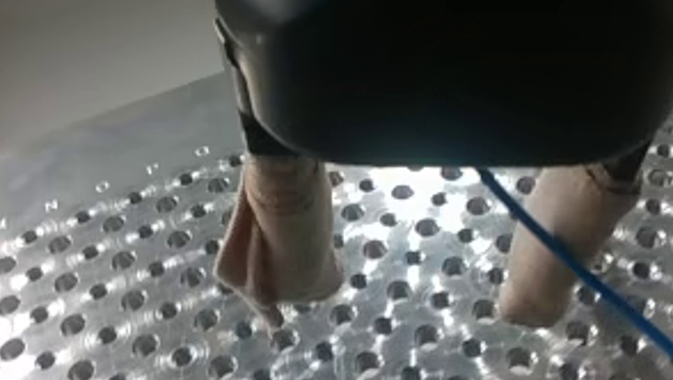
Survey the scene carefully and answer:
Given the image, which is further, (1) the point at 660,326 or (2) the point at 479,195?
(2) the point at 479,195

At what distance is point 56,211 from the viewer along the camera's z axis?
276mm

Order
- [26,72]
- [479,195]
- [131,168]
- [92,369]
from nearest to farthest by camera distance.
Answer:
1. [92,369]
2. [479,195]
3. [131,168]
4. [26,72]

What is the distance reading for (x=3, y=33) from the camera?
0.387 metres

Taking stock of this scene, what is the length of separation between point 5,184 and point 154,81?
7.9 centimetres

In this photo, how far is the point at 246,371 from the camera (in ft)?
0.687

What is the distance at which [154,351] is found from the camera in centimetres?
22.1

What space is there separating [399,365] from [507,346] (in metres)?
0.032

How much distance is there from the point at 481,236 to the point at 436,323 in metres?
0.038

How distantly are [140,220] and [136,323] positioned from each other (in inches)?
1.86

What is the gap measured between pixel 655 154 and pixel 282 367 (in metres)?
0.151

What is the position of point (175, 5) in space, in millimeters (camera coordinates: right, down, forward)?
(-84, -96, 378)

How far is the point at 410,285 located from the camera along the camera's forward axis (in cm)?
22.2

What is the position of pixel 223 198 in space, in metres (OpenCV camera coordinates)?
(-0.042, 0.003, 0.266)

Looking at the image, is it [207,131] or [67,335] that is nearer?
[67,335]

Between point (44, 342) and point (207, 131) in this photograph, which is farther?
point (207, 131)

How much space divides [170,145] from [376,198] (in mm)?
94

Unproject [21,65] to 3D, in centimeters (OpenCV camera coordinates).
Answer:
(-15.4, -6.1, 36.0)

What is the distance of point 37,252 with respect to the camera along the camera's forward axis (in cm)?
26.2

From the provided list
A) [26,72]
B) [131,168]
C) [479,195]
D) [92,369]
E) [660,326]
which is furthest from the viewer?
[26,72]

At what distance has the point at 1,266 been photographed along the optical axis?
260 mm

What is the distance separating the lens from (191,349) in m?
0.219

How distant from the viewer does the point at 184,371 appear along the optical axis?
8.40 inches
